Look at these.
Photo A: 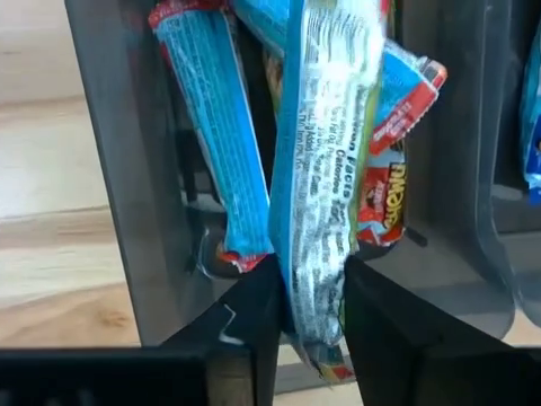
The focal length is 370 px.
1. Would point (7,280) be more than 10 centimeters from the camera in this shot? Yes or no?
Yes
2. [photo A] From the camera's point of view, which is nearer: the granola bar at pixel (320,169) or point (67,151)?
granola bar at pixel (320,169)
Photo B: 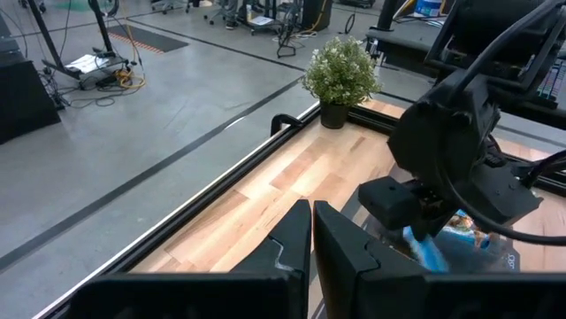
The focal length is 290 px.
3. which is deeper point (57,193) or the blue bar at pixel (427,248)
point (57,193)
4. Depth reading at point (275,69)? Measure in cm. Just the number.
327.4
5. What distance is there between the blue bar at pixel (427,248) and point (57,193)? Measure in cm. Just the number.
203.5
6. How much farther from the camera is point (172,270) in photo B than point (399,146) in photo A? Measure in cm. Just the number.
26.6
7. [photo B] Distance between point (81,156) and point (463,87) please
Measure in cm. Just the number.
234.2
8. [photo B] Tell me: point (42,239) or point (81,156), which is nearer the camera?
point (42,239)
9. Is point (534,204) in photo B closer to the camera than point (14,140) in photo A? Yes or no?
No
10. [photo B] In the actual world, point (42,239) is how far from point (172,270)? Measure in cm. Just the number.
148.4
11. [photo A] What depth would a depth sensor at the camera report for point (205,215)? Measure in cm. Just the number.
19.6
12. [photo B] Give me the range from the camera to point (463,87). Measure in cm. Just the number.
19.4
